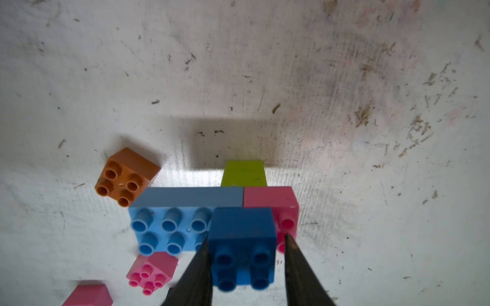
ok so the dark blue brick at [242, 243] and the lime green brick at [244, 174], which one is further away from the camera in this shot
the lime green brick

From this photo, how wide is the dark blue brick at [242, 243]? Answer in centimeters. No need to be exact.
roughly 3 centimeters

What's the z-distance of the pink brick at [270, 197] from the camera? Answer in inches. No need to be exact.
roughly 4 inches

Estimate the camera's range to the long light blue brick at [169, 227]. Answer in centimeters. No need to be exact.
roughly 10 centimeters

